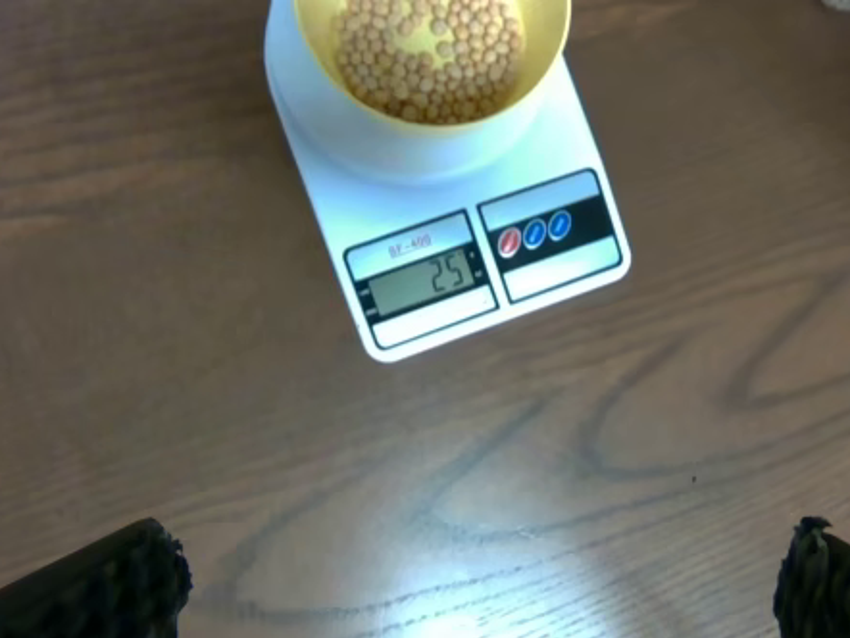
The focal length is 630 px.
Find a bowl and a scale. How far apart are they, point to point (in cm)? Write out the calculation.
Bowl: pixel (535, 64), depth ≈ 29.4 cm
Scale: pixel (472, 229), depth ≈ 32.9 cm
Gap across the image ≈ 7.8 cm
Depth gap = 32.9 − 29.4 = 3.5 cm
Distance = √(gap across the image² + depth gap²) = √(7.8² + 3.5²) = 8.5 cm
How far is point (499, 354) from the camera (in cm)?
34.8
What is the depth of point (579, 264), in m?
0.339
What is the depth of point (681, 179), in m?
0.366
